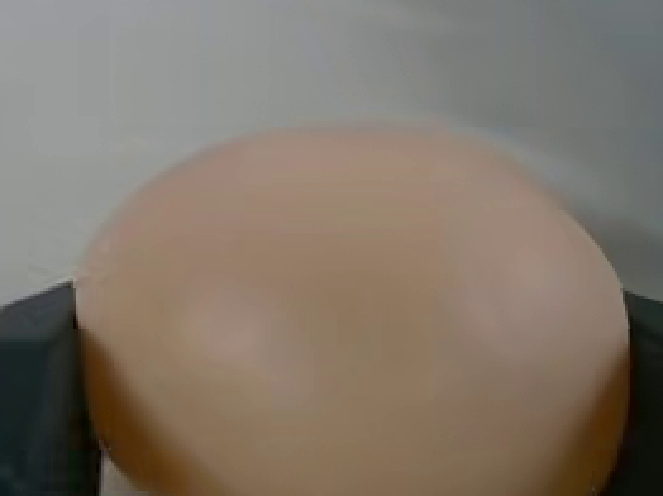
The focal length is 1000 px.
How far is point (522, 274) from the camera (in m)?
0.083
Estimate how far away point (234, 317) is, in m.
0.082
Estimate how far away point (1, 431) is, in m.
0.070
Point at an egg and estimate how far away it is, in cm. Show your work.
Location: (355, 350)
Endpoints: (84, 354), (628, 354)
Size in pixels = 628 − 84 = 544 px
Real size ≈ 4.6 cm
Depth = focal length × real size / size in pixels = 1000 × 4.6 / 544 = 8.5 cm
